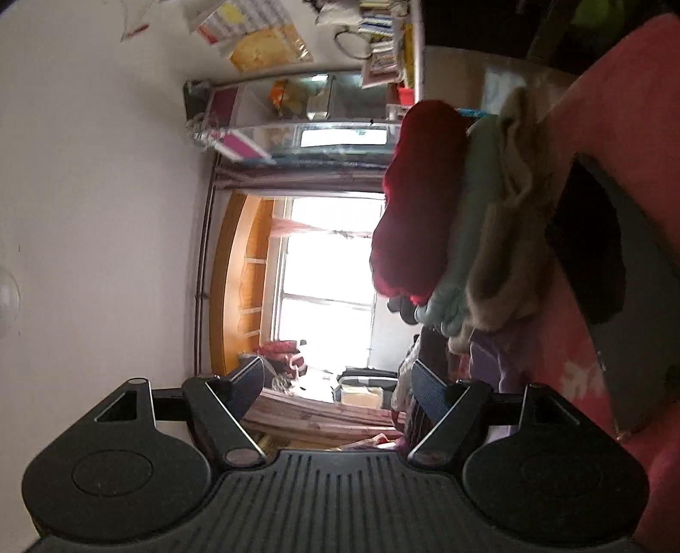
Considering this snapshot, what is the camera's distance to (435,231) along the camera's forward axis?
25.9 cm

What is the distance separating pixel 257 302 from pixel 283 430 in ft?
5.746

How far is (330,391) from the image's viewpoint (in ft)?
10.549

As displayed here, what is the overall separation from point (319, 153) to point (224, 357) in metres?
1.972

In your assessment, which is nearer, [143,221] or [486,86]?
[486,86]

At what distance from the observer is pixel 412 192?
0.870 feet

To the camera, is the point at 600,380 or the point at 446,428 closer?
the point at 446,428

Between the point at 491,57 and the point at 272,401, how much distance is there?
270.2 centimetres

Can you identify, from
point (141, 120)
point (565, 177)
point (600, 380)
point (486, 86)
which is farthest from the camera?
point (141, 120)

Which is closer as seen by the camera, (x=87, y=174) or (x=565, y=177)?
(x=565, y=177)

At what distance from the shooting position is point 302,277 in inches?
154.67

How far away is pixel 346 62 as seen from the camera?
57.65 inches

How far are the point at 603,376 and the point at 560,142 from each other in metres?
0.188

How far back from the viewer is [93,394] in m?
1.516

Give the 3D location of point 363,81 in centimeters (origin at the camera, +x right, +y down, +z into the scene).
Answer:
(11.5, -97.2, 138.4)

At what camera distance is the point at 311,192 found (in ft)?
7.941

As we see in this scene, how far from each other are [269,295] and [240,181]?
1.718 metres

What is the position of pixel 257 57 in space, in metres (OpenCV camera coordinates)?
(-0.448, -1.215, 1.429)

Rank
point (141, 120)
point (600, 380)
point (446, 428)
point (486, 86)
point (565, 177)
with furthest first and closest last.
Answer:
point (141, 120), point (486, 86), point (565, 177), point (600, 380), point (446, 428)

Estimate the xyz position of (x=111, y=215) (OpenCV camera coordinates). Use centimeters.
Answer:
(-141.0, -38.9, 159.2)

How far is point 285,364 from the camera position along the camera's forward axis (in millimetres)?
3055

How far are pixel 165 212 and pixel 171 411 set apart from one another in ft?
8.053

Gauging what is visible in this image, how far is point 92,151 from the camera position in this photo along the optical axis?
1.314 metres
